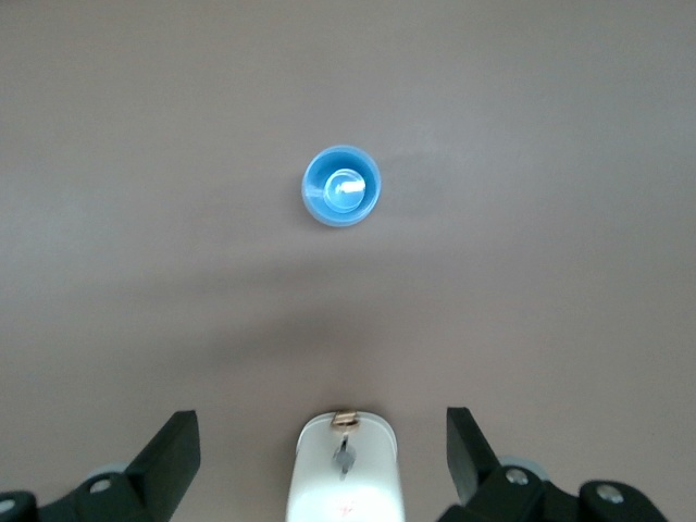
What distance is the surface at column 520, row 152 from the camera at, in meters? approx. 0.551 meters
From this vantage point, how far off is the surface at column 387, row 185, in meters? approx. 0.560 meters
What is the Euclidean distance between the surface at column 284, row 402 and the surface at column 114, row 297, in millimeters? approx. 282 millimeters
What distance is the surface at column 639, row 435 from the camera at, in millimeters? approx. 596 millimeters
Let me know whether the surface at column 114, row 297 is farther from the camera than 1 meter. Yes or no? no
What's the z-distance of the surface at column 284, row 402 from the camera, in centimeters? approx. 60.3 centimeters
